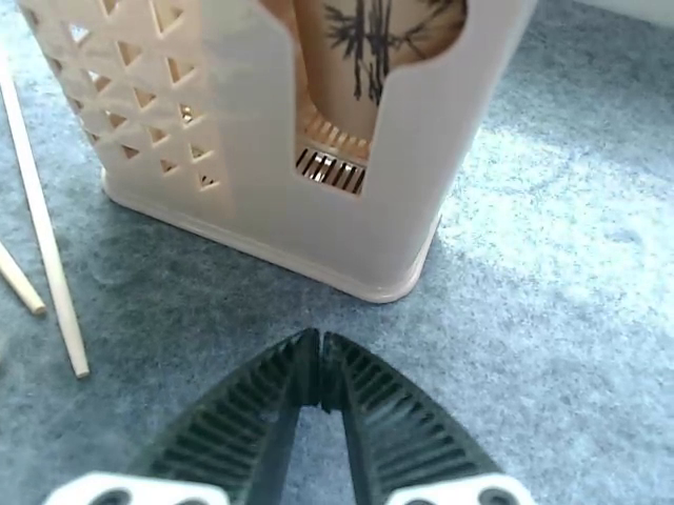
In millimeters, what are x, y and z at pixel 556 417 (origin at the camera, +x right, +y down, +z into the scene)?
(75, 59, 171)

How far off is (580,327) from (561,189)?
0.075 meters

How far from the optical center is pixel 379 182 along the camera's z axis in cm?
13.6

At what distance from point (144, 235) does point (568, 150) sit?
21.2 cm

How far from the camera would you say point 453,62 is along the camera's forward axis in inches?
3.88

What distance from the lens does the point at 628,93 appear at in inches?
11.27

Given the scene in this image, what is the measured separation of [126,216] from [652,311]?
224 mm

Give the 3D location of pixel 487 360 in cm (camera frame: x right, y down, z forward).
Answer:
(5.2, 4.1, 18.0)

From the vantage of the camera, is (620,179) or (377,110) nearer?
(377,110)

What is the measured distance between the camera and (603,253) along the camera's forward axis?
216mm

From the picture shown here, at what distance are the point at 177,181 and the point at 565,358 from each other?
162 mm

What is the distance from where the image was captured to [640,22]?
0.335 metres

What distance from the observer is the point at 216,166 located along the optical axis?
0.522 ft

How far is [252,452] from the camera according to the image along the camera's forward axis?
8.3cm

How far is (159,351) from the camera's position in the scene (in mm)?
168

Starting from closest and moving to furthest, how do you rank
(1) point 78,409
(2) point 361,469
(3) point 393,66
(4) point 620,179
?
(2) point 361,469 < (3) point 393,66 < (1) point 78,409 < (4) point 620,179

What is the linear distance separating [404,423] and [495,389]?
0.307 feet

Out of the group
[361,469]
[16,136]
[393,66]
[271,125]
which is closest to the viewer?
[361,469]

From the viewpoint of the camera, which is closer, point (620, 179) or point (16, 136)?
point (16, 136)

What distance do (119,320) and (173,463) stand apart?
0.110m

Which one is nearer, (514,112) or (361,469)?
(361,469)

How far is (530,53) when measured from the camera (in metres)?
0.298

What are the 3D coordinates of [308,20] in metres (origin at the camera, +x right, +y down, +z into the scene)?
(-0.009, -0.054, 0.110)
